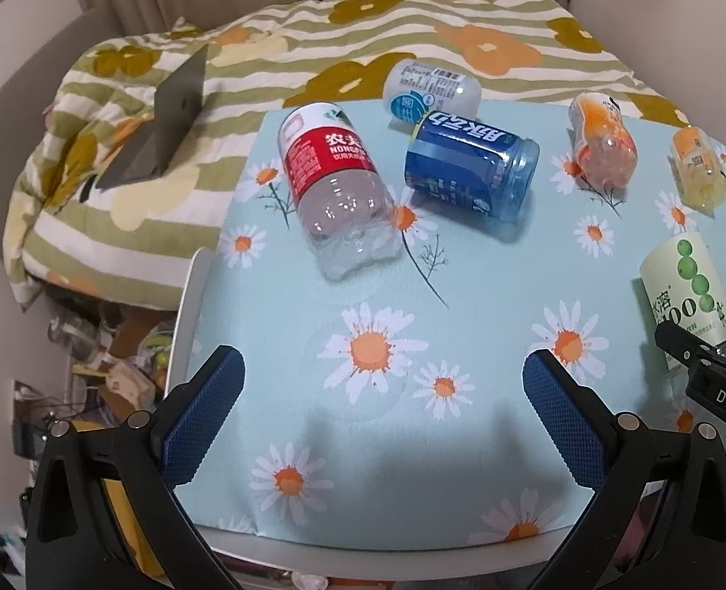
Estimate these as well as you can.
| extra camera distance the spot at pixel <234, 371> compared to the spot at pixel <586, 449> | 4.1 cm |
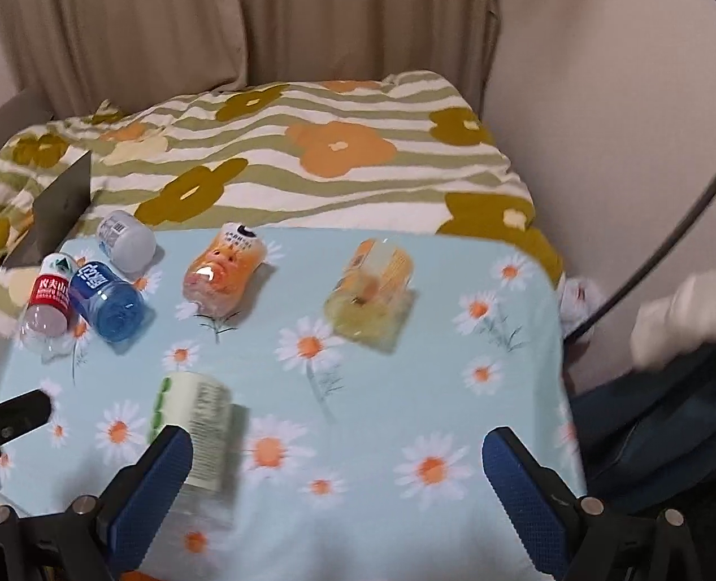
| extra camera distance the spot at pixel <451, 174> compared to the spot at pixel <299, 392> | 47.6 cm |
